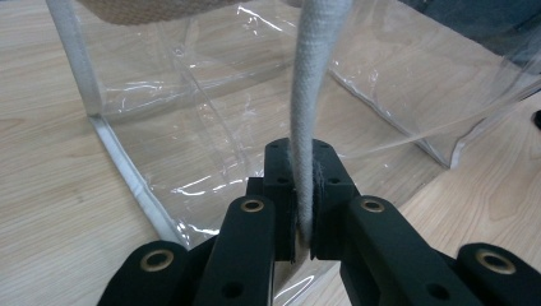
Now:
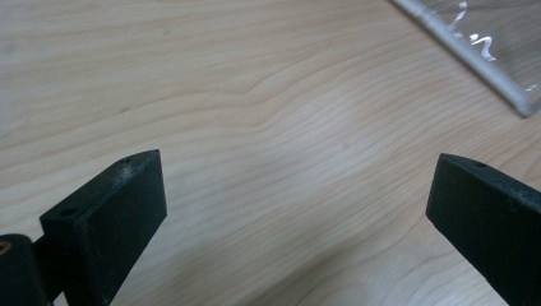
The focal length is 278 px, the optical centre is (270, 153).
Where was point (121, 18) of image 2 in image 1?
[25, 186]
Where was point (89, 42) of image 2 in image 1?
out of view
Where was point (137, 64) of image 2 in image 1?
[45, 250]
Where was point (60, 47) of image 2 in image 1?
out of view
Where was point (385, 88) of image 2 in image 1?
hidden
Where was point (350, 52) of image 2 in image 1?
hidden
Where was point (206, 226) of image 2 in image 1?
out of view
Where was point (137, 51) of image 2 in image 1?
[45, 231]
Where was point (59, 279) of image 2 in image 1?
on the gripper
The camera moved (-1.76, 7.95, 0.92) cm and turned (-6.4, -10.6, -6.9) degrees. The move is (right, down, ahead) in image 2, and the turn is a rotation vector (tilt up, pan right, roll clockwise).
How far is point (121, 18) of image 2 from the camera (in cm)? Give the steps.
In image 1: (25, 186)
Lens distortion: small
Without the rotation = (25, 186) rotated by (6.4, 10.6, 6.9) degrees = (104, 130)
Parallax in y = 130 − 18 = 112 px
Pixels from centre = 130 − 153 = -23 px
Depth = (focal length × move down − pixels from centre × move ahead) ÷ parallax = (278 × 7.95 − (-23) × 0.92) ÷ 112 = (2210.1 − (-21.16)) ÷ 112 = 2231.26 ÷ 112 = 19.9 cm
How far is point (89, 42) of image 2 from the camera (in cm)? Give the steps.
In image 1: out of view, so can't triangulate
Depth by eye ≈ 18.1 cm
